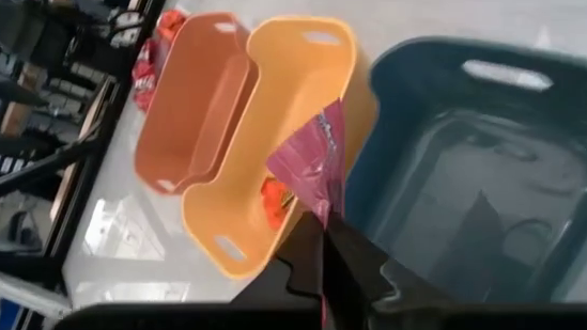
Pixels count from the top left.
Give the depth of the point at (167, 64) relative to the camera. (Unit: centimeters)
32.5 centimetres
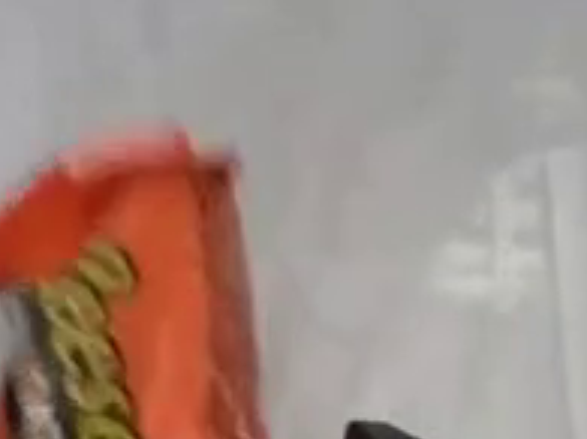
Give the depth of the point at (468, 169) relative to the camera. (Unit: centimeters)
14.4 centimetres
